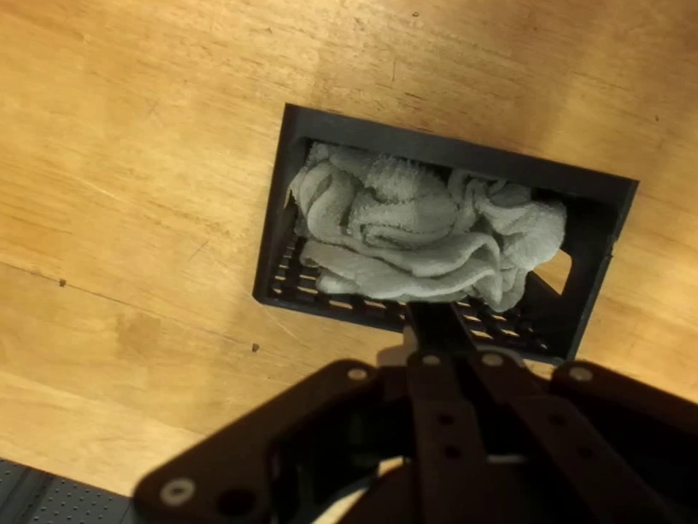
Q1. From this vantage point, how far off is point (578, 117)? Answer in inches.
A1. Depth: 12.7 in.

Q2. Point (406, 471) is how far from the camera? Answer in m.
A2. The camera is 0.091 m from point (406, 471).

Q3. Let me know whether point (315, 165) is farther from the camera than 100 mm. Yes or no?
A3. yes

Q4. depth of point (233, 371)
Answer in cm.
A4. The depth is 36.7 cm.

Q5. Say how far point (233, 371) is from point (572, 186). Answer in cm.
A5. About 25.5 cm.

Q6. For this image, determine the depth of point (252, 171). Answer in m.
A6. Close to 0.330 m.

